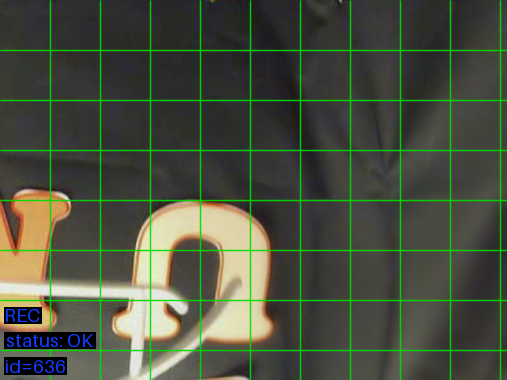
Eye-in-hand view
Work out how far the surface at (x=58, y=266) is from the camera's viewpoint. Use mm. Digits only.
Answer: 699
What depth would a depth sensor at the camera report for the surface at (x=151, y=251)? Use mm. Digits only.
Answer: 762
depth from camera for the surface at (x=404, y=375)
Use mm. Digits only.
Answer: 819
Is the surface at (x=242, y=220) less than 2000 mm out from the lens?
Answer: yes
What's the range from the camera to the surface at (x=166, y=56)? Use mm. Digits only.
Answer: 808
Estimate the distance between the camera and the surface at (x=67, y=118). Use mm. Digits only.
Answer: 723
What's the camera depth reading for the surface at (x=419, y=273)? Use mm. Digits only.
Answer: 827
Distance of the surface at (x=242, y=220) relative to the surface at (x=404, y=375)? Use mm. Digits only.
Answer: 548
